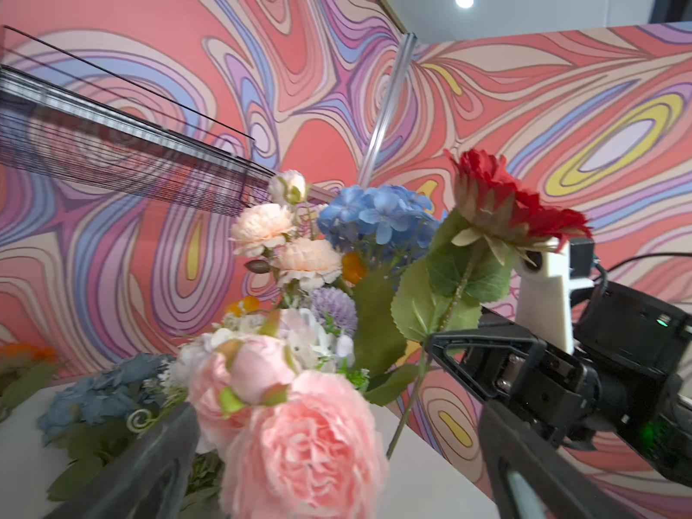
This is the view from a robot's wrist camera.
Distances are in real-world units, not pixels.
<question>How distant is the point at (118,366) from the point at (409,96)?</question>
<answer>93.0 centimeters</answer>
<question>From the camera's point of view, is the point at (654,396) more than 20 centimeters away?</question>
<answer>yes</answer>
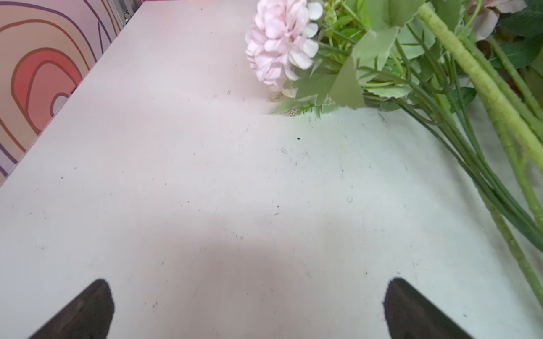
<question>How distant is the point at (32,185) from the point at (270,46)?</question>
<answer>22.2 centimeters</answer>
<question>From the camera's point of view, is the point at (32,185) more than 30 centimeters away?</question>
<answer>no</answer>
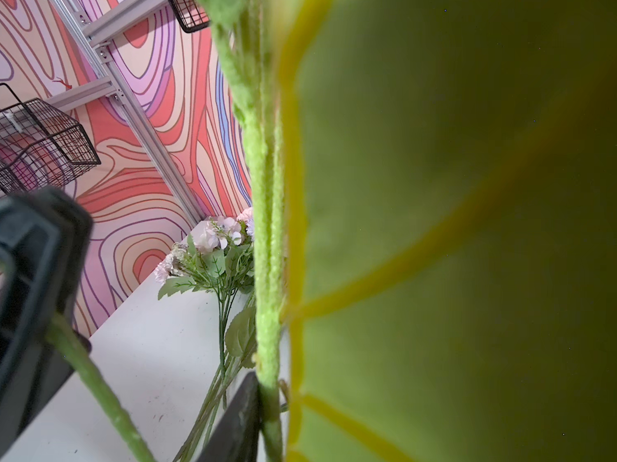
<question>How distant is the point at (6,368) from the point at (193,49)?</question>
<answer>60.6 centimeters</answer>
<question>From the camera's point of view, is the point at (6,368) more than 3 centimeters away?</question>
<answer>yes</answer>
